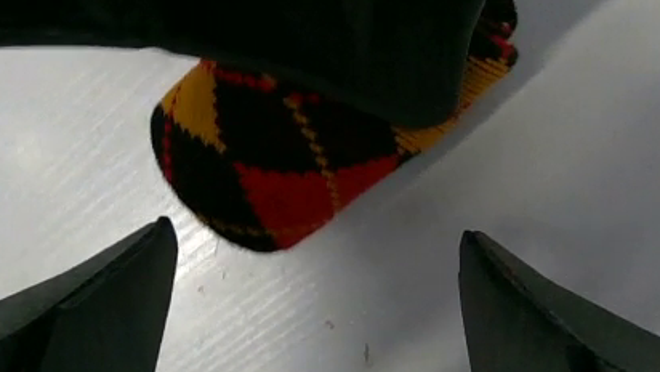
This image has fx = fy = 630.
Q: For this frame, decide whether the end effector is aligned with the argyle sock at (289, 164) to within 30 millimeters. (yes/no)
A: Yes.
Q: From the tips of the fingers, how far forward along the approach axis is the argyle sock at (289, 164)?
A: Approximately 0.010 meters.
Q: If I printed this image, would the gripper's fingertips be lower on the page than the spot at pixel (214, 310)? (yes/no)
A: No.
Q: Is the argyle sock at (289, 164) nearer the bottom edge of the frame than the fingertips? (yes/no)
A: No.
